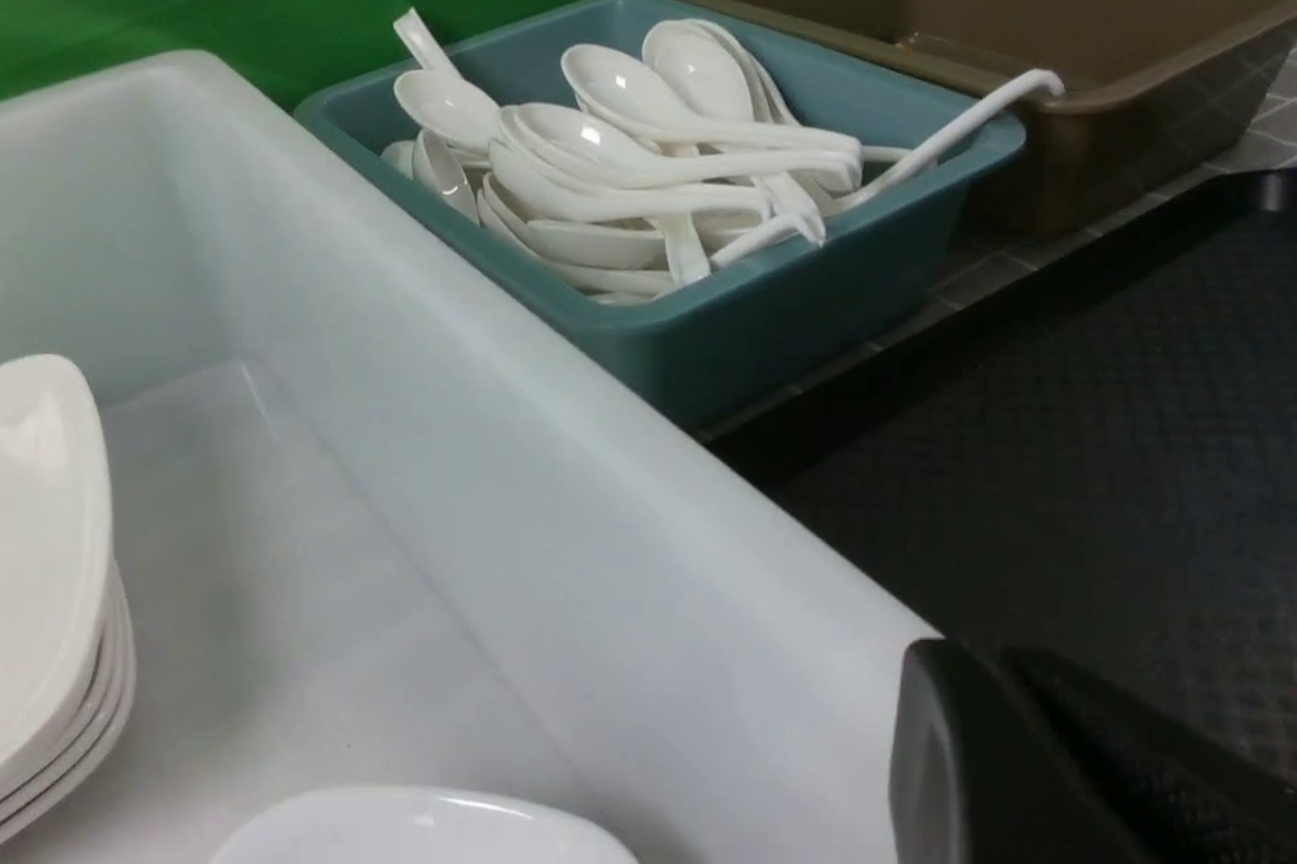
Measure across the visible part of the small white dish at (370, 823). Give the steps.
Physical size: about 9.1 cm
Opposite edges: (246, 825), (594, 825)
Apparent size = 594 - 246 = 348 px
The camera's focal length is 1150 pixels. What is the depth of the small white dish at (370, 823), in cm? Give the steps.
Distance from the camera = focal length * physical size / apparent size = 1150 * 9.1 / 348 = 30.1 cm
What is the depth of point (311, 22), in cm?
61.0
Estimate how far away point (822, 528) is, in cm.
43.0
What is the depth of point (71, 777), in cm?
35.8
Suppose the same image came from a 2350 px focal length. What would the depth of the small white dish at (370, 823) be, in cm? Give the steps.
Distance from the camera = focal length * physical size / apparent size = 2350 * 9.1 / 348 = 61.5 cm
